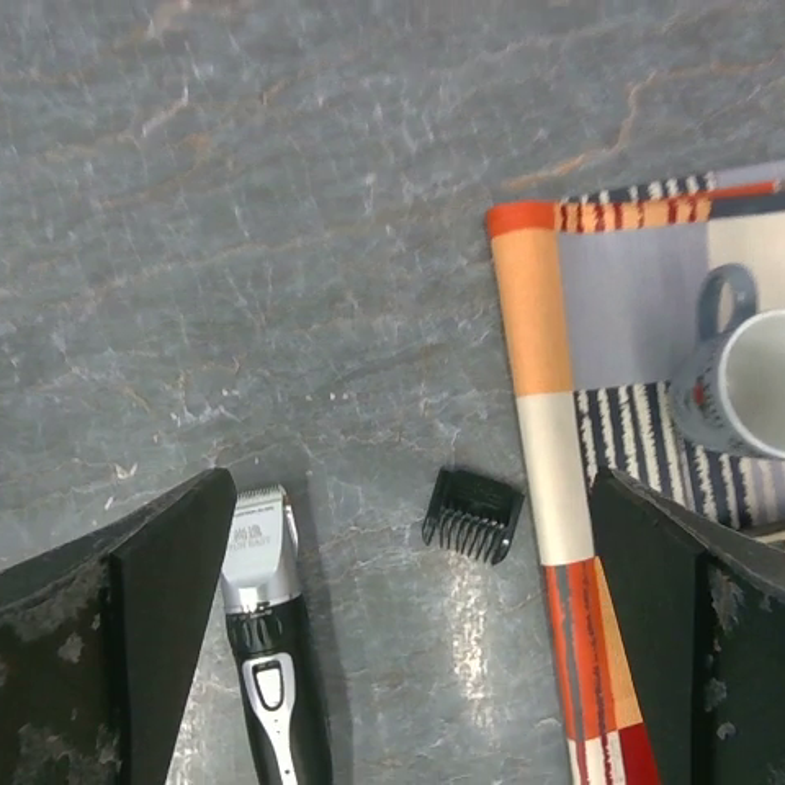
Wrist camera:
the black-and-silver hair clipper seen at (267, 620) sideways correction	Left by 3 in.
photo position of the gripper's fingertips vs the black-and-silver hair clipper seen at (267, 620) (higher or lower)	Higher.
